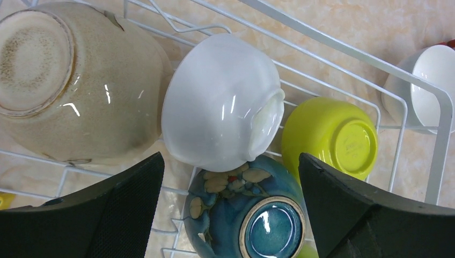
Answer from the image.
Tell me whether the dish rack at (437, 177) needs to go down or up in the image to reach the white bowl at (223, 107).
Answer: Up
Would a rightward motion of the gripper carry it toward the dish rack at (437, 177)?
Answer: Yes
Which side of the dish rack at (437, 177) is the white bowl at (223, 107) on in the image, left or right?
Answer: Left
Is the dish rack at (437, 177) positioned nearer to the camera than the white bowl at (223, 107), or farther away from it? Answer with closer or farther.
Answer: Farther
